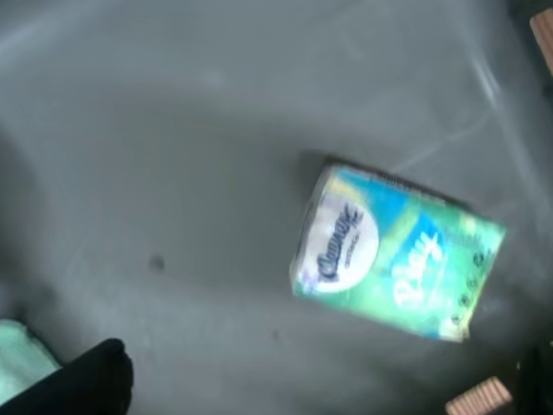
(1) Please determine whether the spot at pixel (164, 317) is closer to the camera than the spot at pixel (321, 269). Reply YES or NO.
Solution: NO
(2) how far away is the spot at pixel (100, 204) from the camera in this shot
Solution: Close to 181 millimeters.
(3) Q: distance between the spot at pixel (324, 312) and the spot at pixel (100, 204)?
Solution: 108 millimeters or so.
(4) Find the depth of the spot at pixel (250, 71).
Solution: Depth: 176 millimeters.
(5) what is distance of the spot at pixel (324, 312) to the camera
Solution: Its depth is about 189 millimeters.
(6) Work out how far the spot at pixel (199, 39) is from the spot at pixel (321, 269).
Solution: They're about 104 millimeters apart.
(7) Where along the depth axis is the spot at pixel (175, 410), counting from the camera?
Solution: The depth is 193 millimeters.
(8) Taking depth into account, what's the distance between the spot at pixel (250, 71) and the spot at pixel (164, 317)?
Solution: I'd say 112 millimeters.
